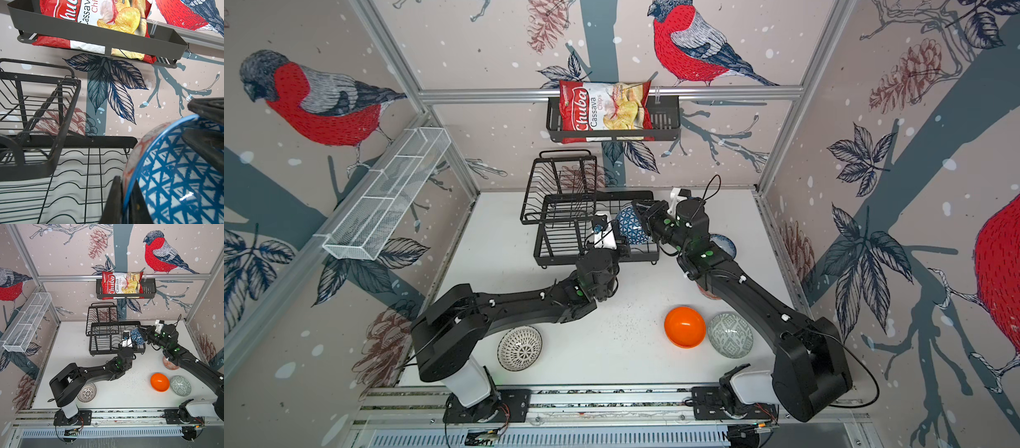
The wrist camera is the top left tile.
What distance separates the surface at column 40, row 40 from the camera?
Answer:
28.4 cm
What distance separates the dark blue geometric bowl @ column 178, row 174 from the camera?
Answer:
12.4 cm
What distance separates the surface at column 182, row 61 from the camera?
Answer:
47.3 cm
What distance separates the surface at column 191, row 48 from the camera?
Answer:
45.1 cm
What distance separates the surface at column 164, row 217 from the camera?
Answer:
11.5 cm
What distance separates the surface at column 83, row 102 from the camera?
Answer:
52.5 cm
